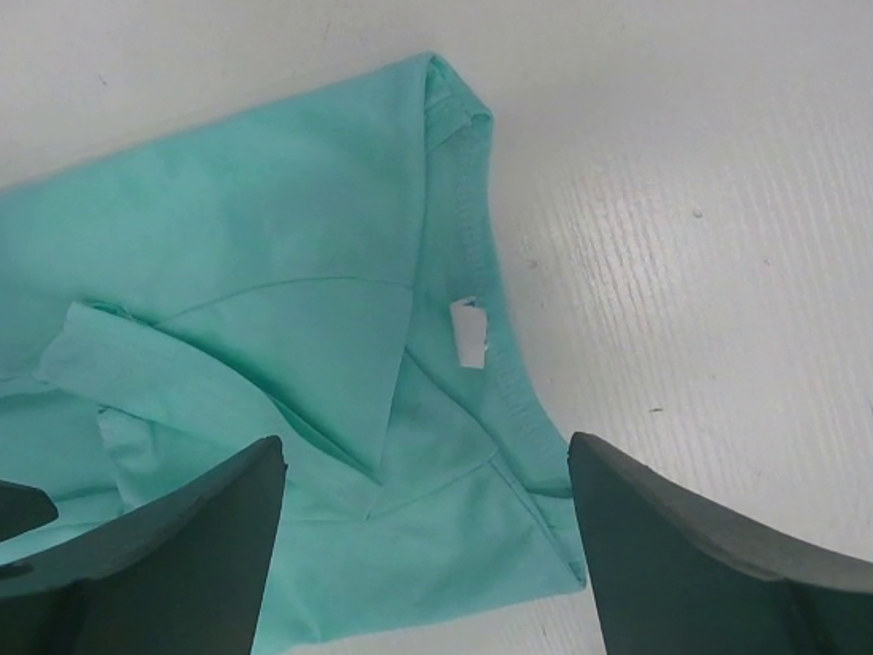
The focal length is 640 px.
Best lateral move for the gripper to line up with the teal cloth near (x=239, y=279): left.
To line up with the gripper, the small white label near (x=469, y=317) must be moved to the left in this image.
